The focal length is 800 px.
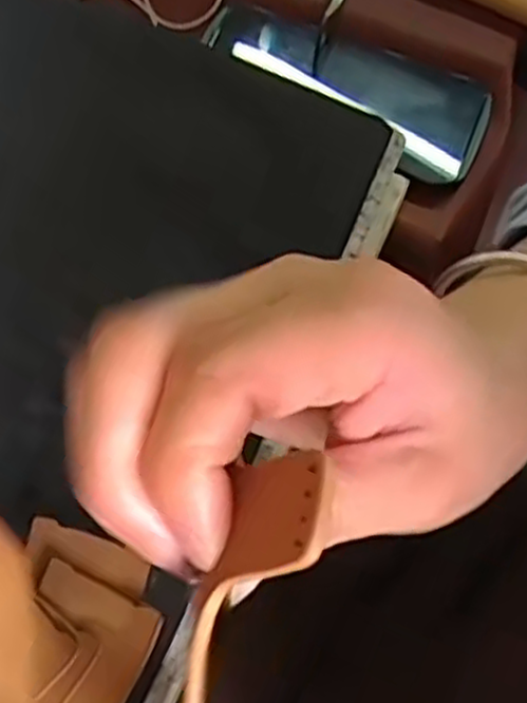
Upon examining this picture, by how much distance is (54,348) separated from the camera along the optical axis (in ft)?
0.997

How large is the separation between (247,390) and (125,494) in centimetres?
3.0

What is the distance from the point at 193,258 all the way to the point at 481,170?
0.680 feet

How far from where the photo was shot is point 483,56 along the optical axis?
1.575 feet

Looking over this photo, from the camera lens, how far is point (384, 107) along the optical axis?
0.475m

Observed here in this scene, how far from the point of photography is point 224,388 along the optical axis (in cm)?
13.5

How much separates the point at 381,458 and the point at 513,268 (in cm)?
10.2

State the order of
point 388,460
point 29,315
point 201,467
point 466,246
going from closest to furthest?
point 201,467 → point 388,460 → point 29,315 → point 466,246

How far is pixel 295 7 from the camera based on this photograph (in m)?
0.488

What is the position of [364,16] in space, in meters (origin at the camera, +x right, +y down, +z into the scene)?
(0.059, -0.196, 0.490)

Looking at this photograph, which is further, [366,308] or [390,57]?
[390,57]

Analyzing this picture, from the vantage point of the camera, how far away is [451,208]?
449 millimetres

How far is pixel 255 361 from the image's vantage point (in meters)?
0.136

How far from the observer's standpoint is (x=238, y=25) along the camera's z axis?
1.612 ft

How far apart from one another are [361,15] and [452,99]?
77 millimetres

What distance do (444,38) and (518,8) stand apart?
1.75 inches

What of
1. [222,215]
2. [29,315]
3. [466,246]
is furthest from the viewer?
[466,246]

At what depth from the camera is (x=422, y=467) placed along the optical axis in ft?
0.535

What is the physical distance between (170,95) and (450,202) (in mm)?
178

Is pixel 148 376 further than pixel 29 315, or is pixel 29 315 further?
pixel 29 315

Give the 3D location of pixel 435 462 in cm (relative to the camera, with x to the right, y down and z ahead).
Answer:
(3.5, 2.3, 16.4)

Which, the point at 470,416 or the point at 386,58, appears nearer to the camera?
the point at 470,416

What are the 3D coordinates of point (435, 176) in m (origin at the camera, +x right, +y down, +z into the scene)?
(0.094, -0.095, 0.456)
